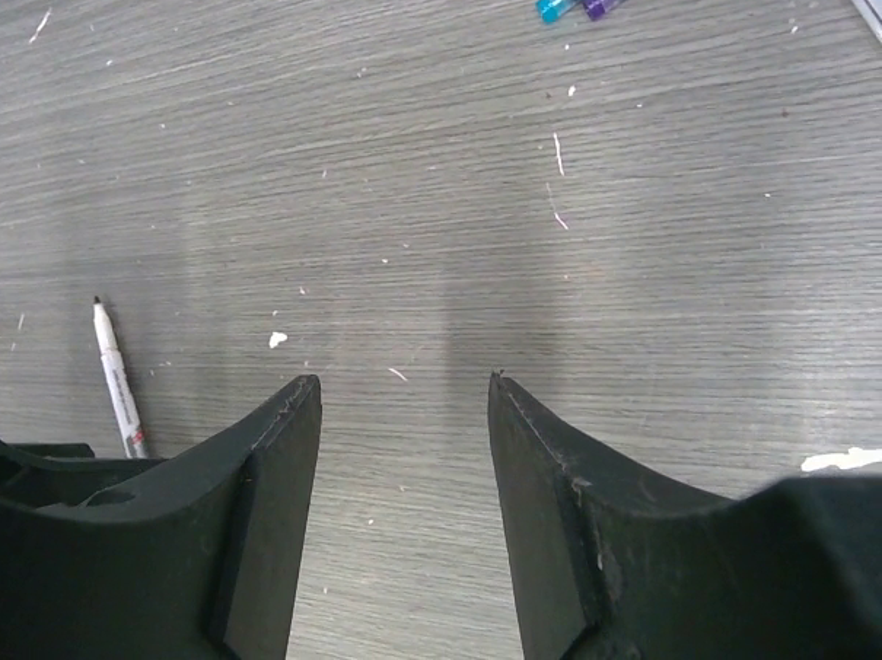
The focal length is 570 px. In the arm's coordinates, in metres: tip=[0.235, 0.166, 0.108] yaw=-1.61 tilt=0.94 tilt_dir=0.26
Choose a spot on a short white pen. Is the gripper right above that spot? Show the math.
Short white pen: at (126, 408)
Spot straight below the gripper: (489, 361)
Error right in the image: about -0.203 m
Error up in the image: about -0.032 m
Image right, in the arm's axes = (cos(yaw), sin(yaw)) = (cos(-1.61), sin(-1.61)) = (-0.039, -0.999)
Image up, in the arm's axes = (-sin(yaw), cos(yaw)) = (0.999, -0.039)
Move = error right * image right + error up * image up = -0.203 * (-0.039, -0.999) + (-0.032) * (0.999, -0.039) = (-0.024, 0.204) m
Goal = tip + move = (0.235, 0.166) + (-0.024, 0.204) = (0.211, 0.370) m
Length of the move = sqrt((-0.024)^2 + 0.204^2) = 0.205 m
Lined up (within 0.02 m)? 0.205 >= 0.02, so no
